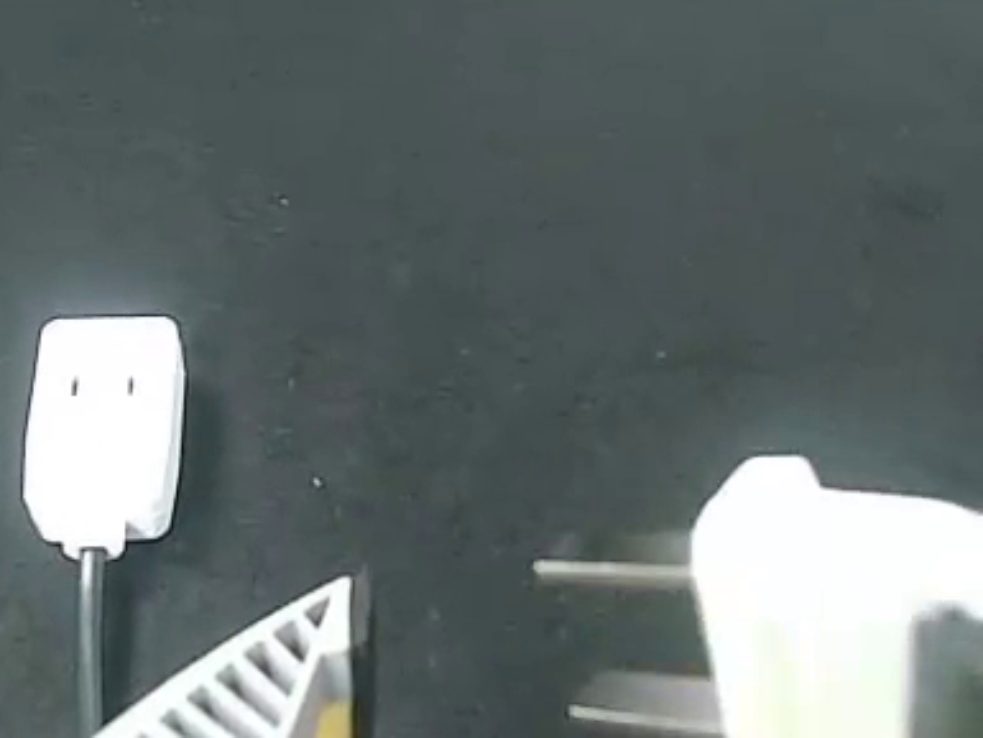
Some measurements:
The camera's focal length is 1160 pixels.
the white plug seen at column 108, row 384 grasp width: 0.032 meters.
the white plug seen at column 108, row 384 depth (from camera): 0.260 meters.
